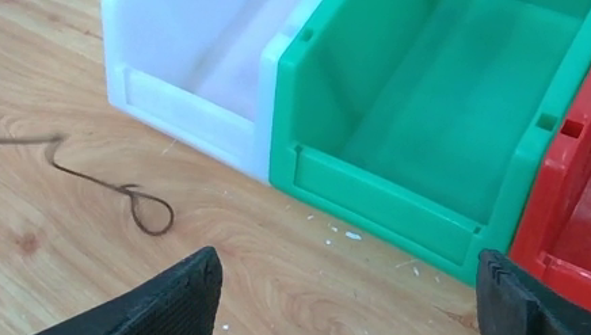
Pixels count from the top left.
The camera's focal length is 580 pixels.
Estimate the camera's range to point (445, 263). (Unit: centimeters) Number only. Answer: 24.2
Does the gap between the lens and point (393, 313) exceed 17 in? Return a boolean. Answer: False
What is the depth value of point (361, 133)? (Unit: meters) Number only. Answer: 0.320
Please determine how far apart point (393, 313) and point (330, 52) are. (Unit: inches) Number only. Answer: 5.0
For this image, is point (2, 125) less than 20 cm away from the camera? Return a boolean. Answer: False
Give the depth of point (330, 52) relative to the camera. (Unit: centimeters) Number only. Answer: 27.2
